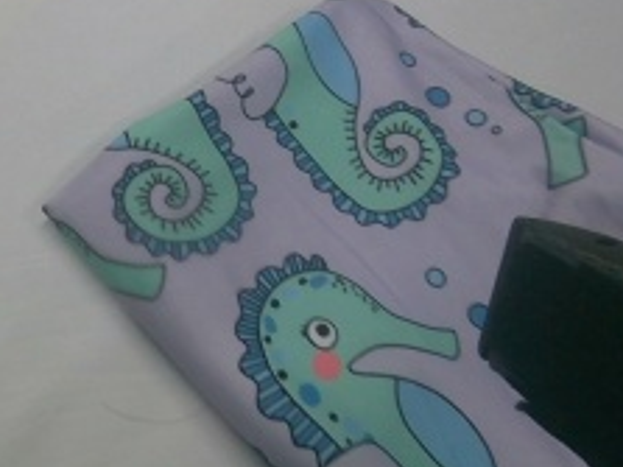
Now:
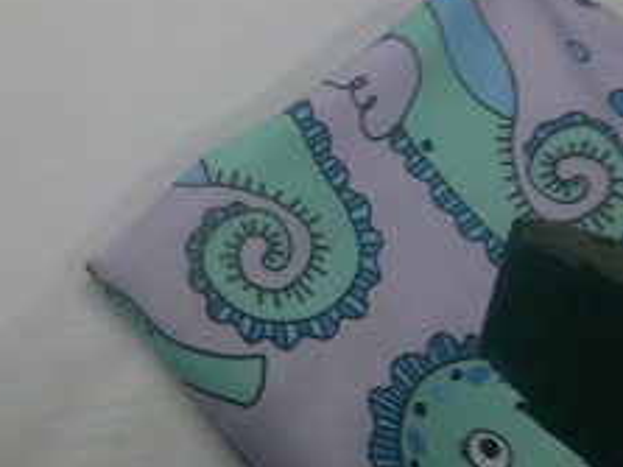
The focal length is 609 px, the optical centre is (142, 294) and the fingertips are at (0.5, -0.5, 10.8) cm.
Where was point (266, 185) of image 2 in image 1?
[170, 149]
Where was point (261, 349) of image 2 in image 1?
[162, 261]
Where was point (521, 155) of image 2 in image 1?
[361, 132]
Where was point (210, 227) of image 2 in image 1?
[129, 178]
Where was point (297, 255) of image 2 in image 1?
[192, 198]
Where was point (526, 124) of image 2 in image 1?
[365, 110]
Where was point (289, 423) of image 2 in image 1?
[181, 312]
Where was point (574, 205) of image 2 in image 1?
[396, 168]
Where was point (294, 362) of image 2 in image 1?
[186, 269]
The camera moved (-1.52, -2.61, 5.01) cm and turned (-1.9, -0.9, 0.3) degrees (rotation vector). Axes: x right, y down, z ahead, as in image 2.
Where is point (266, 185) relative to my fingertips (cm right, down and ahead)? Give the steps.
Match in image 1: (170, 149)
Lens distortion: small
Without the rotation = (170, 149) rotated by (1.9, 0.9, -0.3) degrees = (179, 127)
Parallax in x = 179 - 266 = -87 px
Pixels from centre = 179 - 142 = 37 px
Depth = (focal length * move right - pixels from centre * move ahead) / parallax = (609 * (-1.52) - 37 * 5.01) / (-87) = (-925.68 - 185.37) / (-87) = -1111.05 / (-87) = 12.8 cm
Right of the camera = (x - centre x) * depth / focal length = (266 - 142) * 12.8 / 609 = 2.6 cm
Down from the camera = (y - centre y) * depth / focal length = (185 - 294) * 12.8 / 609 = -2.3 cm
Offset = (right, down, depth) - fingertips = (2.6, -2.3, 12.8) - (0.5, -0.5, 10.8) = (2.1, -1.8, 2.0) cm
Between the fingers? no
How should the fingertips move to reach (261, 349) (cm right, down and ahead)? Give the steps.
Match in image 1: (162, 261)
Lens distortion: small
Without the rotation = (162, 261) rotated by (1.9, 0.9, -0.3) degrees = (171, 241)
Parallax in y = 241 - 349 = -108 px
Pixels from centre = 241 - 294 = -53 px
Depth = (focal length * move down - pixels from centre * move ahead) / parallax = (609 * (-2.61) - (-53) * 5.01) / (-108) = (-1589.49 - (-265.53)) / (-108) = -1323.96 / (-108) = 12.3 cm
Right of the camera = (x - centre x) * depth / focal length = (261 - 142) * 12.3 / 609 = 2.4 cm
Down from the camera = (y - centre y) * depth / focal length = (349 - 294) * 12.3 / 609 = 1.1 cm
Offset = (right, down, depth) - fingertips = (2.4, 1.1, 12.3) - (0.5, -0.5, 10.8) = (1.9, 1.6, 1.5) cm
Between the fingers? no
